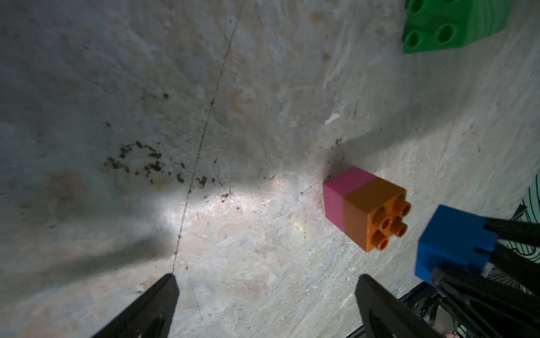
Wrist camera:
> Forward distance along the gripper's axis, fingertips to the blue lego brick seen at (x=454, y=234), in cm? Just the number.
1.8
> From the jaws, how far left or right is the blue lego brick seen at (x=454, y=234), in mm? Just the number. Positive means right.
+106
